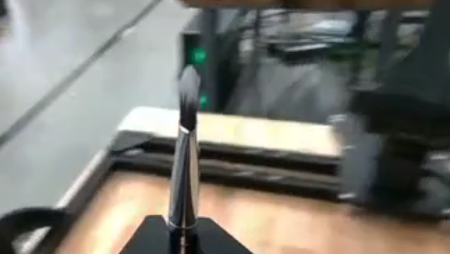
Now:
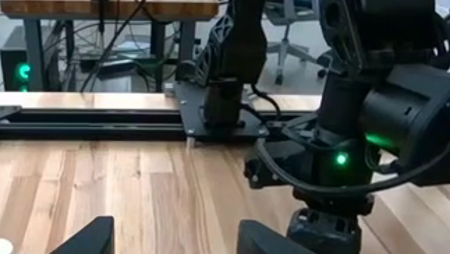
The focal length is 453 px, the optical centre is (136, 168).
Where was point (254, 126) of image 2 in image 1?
[441, 201]
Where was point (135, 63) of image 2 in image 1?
[330, 48]
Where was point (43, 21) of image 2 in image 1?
[222, 9]
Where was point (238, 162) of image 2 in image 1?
[406, 249]
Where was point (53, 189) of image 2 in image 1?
hidden
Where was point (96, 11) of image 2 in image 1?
out of view
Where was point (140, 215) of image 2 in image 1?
out of view
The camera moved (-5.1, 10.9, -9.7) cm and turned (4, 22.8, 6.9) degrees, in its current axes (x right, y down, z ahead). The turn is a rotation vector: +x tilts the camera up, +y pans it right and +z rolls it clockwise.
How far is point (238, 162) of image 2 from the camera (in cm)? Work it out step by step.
Same point in image 1: (406, 249)
Lens distortion: small
With the camera's turn undone = (406, 249) rotated by (-4, -22.8, -6.9) degrees = (210, 250)
Parallax in y = 250 - 162 = 88 px
Pixels from centre = 250 - 168 = 82 px
Depth = (focal length × move down - pixels from centre × move ahead) / parallax = (453 × 10.9 - 82 × (-9.7)) / 88 = (4937.7 - (-795.4)) / 88 = 5733.1 / 88 = 65.1 cm
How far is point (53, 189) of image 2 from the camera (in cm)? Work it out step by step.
Same point in image 1: hidden, so can't triangulate
Estimated depth ≈ 58.6 cm
